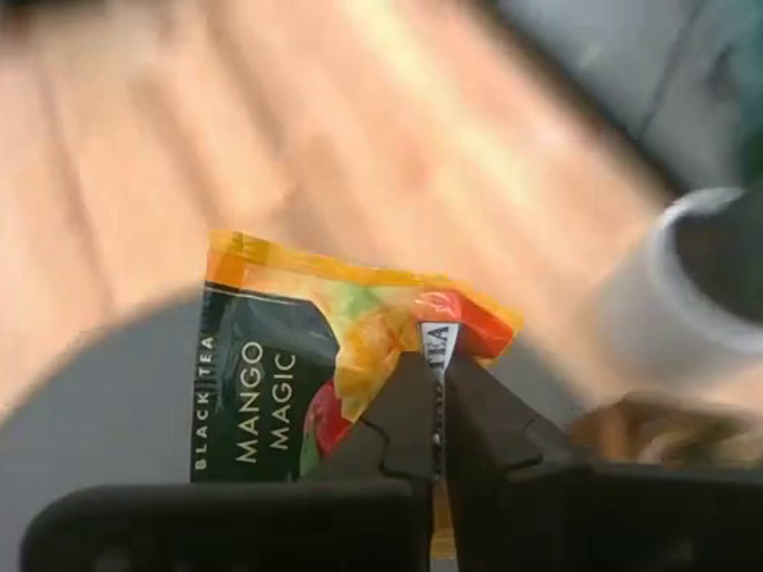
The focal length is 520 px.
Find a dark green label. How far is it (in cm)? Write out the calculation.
Position in the image: (266, 340)
Edges: (194, 381), (314, 393)
Apparent size = sqrt((314 - 194)^2 + (393 - 381)^2) = 121 px
True size ≈ 2.5 cm
Depth = focal length * true size / apparent size = 520 * 2.5 / 121 = 10.7 cm
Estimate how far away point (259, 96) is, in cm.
40.6
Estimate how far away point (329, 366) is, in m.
0.110
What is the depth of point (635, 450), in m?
0.235
